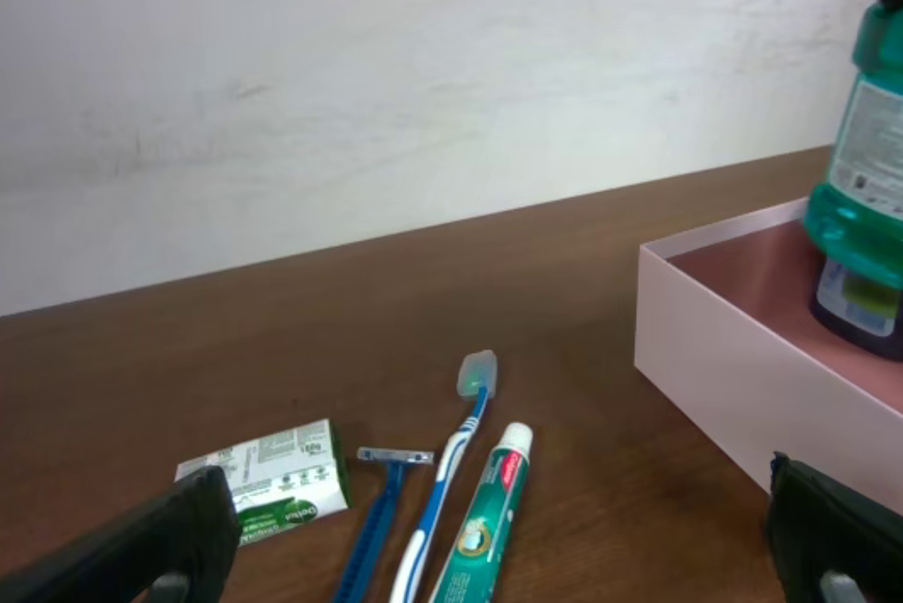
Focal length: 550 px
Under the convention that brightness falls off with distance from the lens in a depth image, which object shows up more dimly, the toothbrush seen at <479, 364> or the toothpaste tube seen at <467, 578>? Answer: the toothbrush
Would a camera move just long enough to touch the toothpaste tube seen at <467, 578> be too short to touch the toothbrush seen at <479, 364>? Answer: yes
